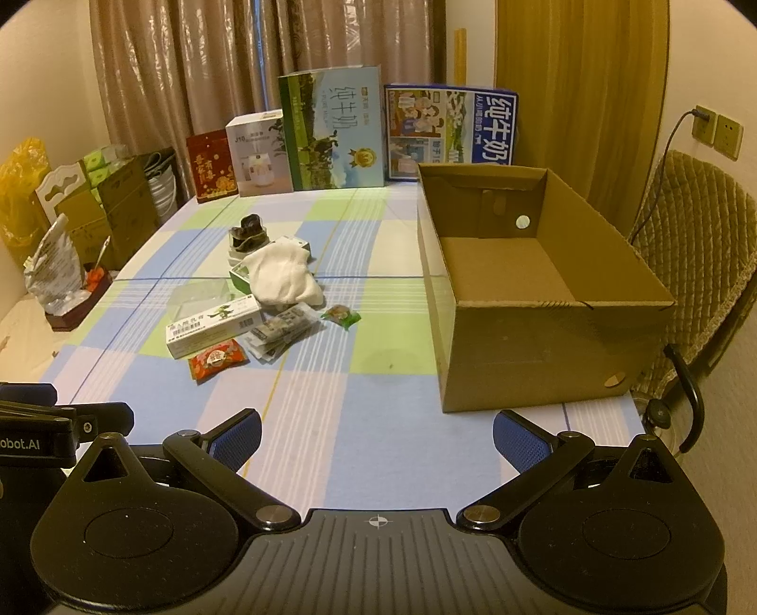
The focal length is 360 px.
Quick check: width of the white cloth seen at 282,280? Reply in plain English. Measured across, the white cloth seen at 282,280 comes to 3 inches.
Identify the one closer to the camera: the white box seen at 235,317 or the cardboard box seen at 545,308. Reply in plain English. Looking at the white box seen at 235,317 and the cardboard box seen at 545,308, the camera sits closer to the cardboard box.
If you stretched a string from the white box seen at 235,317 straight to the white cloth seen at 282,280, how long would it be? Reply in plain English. The white box seen at 235,317 and the white cloth seen at 282,280 are 3 inches apart.
